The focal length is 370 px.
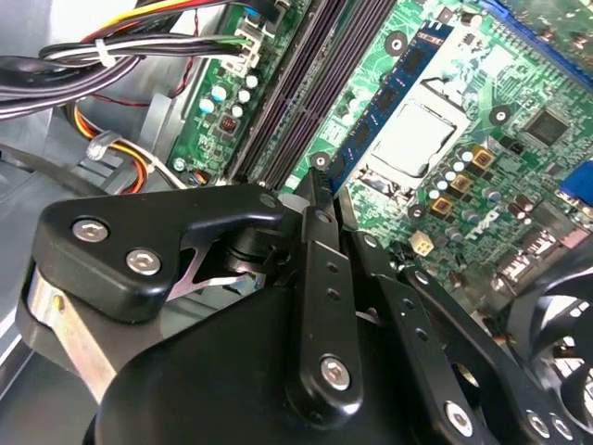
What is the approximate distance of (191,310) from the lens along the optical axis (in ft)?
0.955

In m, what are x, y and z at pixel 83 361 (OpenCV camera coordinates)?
(-0.041, 0.027, 0.070)

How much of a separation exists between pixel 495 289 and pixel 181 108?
0.772 feet

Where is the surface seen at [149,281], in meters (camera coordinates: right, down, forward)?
(-0.028, 0.012, 0.070)

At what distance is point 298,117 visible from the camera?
8.00 inches

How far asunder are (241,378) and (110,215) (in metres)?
0.045

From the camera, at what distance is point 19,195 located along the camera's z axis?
0.150 metres

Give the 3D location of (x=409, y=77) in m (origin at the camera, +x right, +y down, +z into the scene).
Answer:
(0.044, -0.055, 0.142)

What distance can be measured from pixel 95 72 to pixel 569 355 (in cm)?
26.1

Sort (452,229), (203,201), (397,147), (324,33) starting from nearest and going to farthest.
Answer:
(203,201) < (324,33) < (397,147) < (452,229)

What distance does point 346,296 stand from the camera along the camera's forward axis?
8.8 centimetres

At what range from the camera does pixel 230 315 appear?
3.02 inches

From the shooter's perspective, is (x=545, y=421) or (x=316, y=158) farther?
(x=316, y=158)

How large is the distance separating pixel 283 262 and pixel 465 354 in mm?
58

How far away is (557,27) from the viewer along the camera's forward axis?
0.150 meters

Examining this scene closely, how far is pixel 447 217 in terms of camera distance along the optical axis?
0.245m

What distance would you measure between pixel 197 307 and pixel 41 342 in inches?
8.70

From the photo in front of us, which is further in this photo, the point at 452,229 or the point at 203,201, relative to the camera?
the point at 452,229

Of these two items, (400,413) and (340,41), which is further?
(340,41)

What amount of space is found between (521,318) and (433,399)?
177 millimetres

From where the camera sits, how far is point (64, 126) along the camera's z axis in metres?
0.195

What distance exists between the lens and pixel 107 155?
196 millimetres

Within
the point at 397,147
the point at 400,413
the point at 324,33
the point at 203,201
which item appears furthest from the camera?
the point at 397,147
